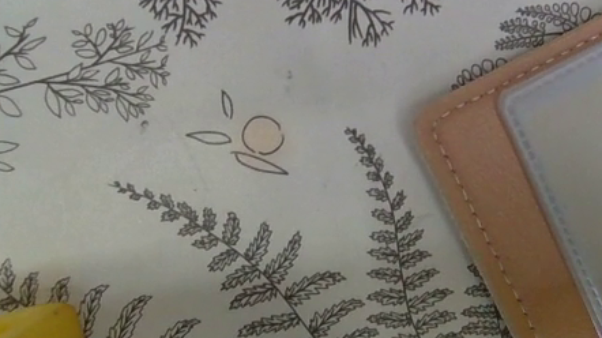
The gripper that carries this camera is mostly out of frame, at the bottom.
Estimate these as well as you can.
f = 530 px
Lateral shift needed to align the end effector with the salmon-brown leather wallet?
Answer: It comes to 22 mm to the right.
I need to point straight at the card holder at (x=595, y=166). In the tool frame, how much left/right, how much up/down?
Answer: Move 46 mm to the right and 23 mm up.
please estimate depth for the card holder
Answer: 98 mm, roughly.
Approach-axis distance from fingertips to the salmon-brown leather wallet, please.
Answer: The salmon-brown leather wallet: 17 mm.
